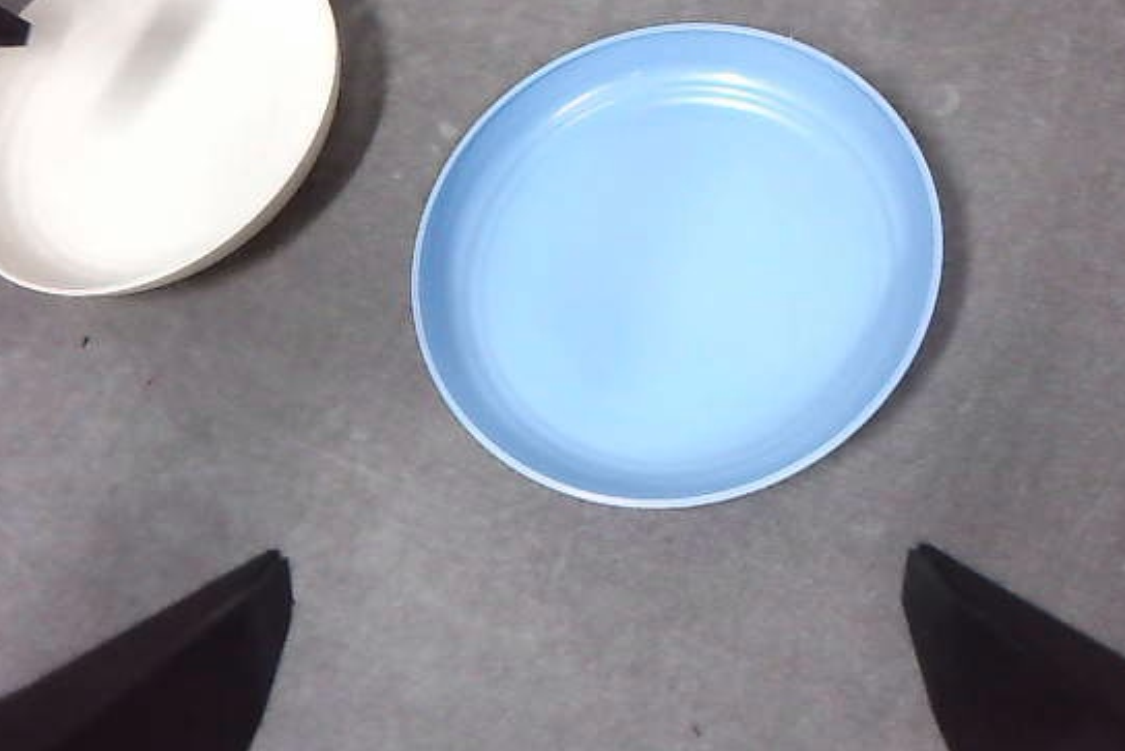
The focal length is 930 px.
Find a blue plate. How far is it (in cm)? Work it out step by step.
Position in the image: (679, 245)
Endpoints: (414, 265), (939, 265)
Span in pixels = 939 - 414 = 525 px
True span ~ 19.8 cm
Distance from the camera = focal length * true span / span in pixels = 930 * 19.8 / 525 = 35.1 cm
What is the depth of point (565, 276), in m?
0.378
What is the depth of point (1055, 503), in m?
0.316
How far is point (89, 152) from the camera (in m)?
0.460
